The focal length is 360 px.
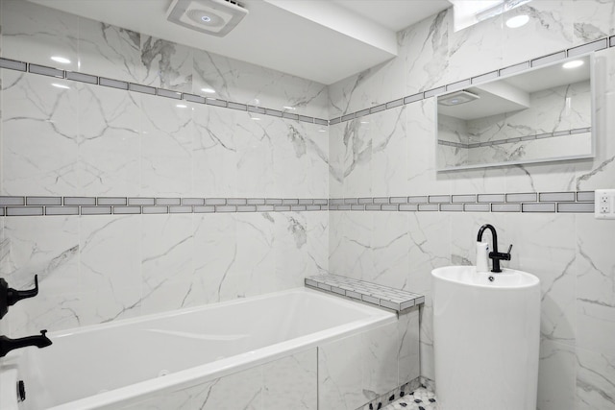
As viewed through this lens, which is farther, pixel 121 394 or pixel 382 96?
pixel 382 96

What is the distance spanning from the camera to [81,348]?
74.2 inches

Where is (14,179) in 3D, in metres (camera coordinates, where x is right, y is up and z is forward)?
(-1.45, 0.13, 1.80)

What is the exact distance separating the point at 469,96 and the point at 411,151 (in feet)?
1.62

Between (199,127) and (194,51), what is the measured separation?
0.50 m

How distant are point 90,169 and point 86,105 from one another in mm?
353

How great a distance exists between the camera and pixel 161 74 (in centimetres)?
224

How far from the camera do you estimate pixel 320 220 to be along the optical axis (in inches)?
119

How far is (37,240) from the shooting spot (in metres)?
1.86

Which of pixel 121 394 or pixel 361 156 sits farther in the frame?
pixel 361 156

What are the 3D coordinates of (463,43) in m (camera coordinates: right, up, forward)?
(0.91, 0.95, 2.12)

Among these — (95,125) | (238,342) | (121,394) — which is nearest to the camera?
(121,394)

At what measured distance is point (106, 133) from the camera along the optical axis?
2.05 meters

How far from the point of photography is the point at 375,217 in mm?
2672

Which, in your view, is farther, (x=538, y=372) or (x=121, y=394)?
(x=538, y=372)

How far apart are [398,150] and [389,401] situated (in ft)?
5.24

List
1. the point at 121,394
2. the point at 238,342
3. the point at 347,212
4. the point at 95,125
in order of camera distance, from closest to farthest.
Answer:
the point at 121,394, the point at 95,125, the point at 238,342, the point at 347,212

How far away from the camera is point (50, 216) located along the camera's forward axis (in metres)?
1.89

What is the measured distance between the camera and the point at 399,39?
2504 mm

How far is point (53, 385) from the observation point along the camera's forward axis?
1738 millimetres

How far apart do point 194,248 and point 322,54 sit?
1.56 m

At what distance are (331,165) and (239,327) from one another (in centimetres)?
148

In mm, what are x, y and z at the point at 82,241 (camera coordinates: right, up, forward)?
(-1228, -199, 1974)
